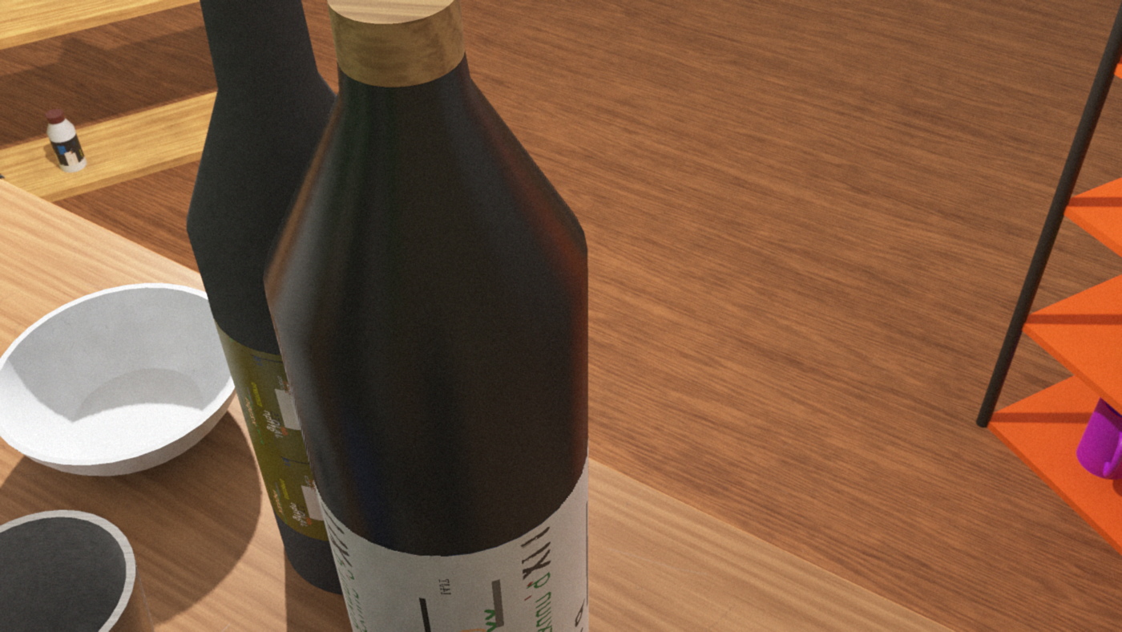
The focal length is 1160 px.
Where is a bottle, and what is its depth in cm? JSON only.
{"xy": [436, 342], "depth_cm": 28.2}
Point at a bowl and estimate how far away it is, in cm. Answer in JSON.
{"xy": [115, 381], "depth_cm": 59.9}
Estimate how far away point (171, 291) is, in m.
0.600
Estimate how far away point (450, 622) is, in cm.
36.1
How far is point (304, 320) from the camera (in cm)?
29.0
